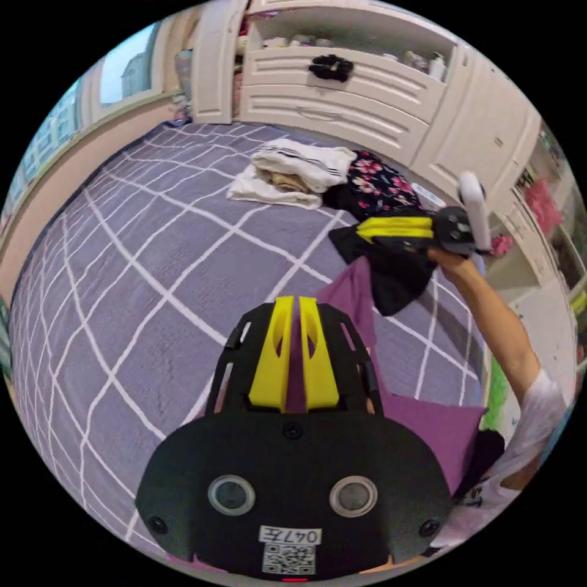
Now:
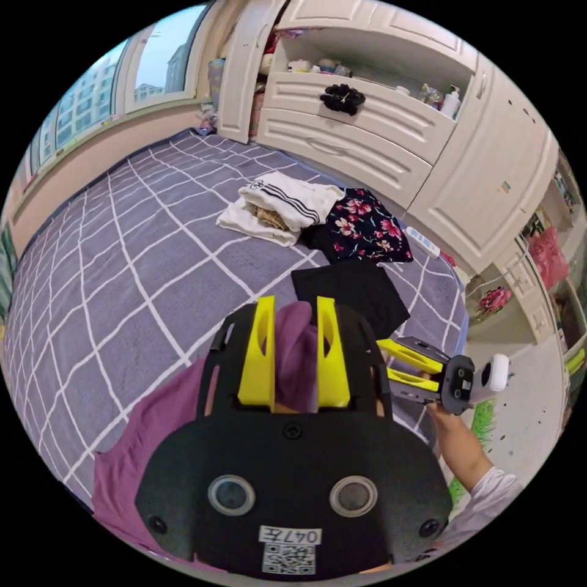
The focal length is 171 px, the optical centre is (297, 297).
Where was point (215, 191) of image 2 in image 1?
[213, 168]
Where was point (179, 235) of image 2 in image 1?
[187, 216]
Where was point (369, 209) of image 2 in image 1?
[379, 168]
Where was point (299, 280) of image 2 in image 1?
[339, 239]
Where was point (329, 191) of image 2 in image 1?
[339, 153]
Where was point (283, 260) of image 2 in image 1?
[315, 222]
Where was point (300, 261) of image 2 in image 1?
[331, 222]
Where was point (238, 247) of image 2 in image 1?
[262, 216]
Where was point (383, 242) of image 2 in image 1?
[400, 197]
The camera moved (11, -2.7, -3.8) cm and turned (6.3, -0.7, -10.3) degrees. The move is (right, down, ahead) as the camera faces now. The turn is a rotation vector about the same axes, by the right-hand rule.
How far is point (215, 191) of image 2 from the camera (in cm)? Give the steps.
Match in image 1: (213, 168)
Lens distortion: too large to triangulate
Depth by eye ≈ 55.0 cm
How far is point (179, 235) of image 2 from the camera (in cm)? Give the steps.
Match in image 1: (187, 216)
Lens distortion: too large to triangulate
Depth by eye ≈ 41.4 cm
